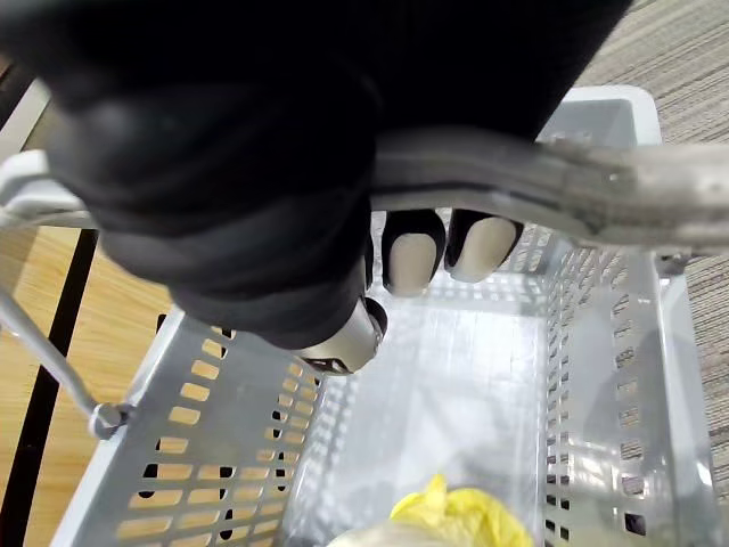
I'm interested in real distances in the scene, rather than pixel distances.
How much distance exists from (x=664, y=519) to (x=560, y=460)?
14.5 centimetres

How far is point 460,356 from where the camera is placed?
0.332 metres

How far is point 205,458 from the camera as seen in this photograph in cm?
23.5

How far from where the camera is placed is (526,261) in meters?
0.330

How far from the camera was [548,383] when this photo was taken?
293mm

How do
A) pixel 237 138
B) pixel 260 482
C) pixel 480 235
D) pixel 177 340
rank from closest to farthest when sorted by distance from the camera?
pixel 237 138, pixel 480 235, pixel 177 340, pixel 260 482

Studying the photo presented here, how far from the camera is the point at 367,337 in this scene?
97mm

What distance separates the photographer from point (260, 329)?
7.7 centimetres

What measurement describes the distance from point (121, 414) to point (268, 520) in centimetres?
18.6

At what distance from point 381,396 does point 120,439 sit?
0.718ft

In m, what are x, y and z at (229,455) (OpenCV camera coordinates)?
(-0.093, 0.124, 0.254)

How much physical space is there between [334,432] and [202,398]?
154 millimetres

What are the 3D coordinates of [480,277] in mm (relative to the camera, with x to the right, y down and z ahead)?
(38, -3, 106)

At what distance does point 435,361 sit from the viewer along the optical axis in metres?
0.337

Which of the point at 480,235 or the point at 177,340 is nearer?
the point at 480,235

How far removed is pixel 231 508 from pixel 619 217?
30.1 centimetres

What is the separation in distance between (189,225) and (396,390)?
0.312 m

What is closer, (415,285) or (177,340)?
(415,285)

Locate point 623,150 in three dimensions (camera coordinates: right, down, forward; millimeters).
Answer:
(51, -26, 64)

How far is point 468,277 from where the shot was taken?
0.106 m

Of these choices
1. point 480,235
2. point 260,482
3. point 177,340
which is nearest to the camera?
point 480,235

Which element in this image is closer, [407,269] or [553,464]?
[407,269]

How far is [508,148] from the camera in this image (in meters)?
0.065
